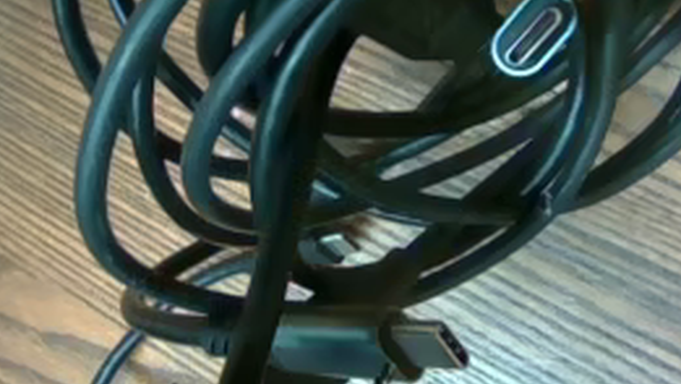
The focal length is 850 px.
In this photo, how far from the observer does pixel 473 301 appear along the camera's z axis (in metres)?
0.212

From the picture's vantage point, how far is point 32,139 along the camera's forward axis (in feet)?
0.836

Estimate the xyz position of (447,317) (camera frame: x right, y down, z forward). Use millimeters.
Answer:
(26, 31, 216)

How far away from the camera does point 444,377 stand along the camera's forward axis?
219 millimetres

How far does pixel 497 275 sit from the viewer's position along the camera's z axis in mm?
208

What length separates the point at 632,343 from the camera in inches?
7.87

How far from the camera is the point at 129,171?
24.3cm

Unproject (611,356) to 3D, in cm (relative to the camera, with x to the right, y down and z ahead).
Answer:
(6.2, 3.7, 20.2)

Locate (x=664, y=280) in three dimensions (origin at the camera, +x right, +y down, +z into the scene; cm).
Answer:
(7.1, 1.9, 19.4)

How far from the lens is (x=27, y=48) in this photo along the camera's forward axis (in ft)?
0.815

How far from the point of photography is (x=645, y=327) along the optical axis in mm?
198

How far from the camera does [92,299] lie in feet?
0.848
